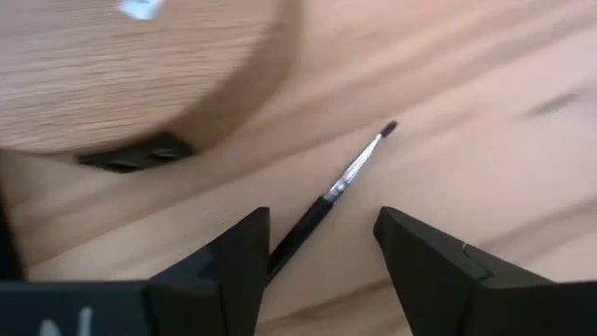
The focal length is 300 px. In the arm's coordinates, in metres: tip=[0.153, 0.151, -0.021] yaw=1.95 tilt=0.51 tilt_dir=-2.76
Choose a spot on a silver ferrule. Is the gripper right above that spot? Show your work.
Silver ferrule: at (334, 192)
Where the gripper would land: (328, 223)
Gap right in the image ≈ 0.001 m
Gap up in the image ≈ 0.010 m
Image right, in the arm's axes = (cos(yaw), sin(yaw)) = (cos(1.95), sin(1.95)) = (-0.370, 0.929)
Image up, in the arm's axes = (-sin(yaw), cos(yaw)) = (-0.929, -0.370)
Move = gap right · image right + gap up · image up = 0.001 · (-0.370, 0.929) + 0.010 · (-0.929, -0.370) = (-0.010, -0.003) m
Target = tip + move = (0.153, 0.151) + (-0.010, -0.003) = (0.143, 0.148) m
Length of the move = √((-0.010)² + (-0.003)²) = 0.010 m
Lined up (within 0.02 m)? 0.010 < 0.02, so yes
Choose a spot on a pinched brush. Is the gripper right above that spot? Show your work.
Pinched brush: at (313, 216)
Where the gripper would land: (328, 223)
Gap right in the image ≈ -0.006 m
Gap up in the image ≈ 0.002 m
Image right, in the arm's axes = (cos(yaw), sin(yaw)) = (cos(1.95), sin(1.95)) = (-0.370, 0.929)
Image up, in the arm's axes = (-sin(yaw), cos(yaw)) = (-0.929, -0.370)
Move = gap right · image right + gap up · image up = -0.006 · (-0.370, 0.929) + 0.002 · (-0.929, -0.370) = (0.000, -0.006) m
Target = tip + move = (0.153, 0.151) + (0.000, -0.006) = (0.153, 0.145) m
Length of the move = √(0.000² + (-0.006)²) = 0.006 m
Lined up (within 0.02 m)? 0.006 < 0.02, so yes
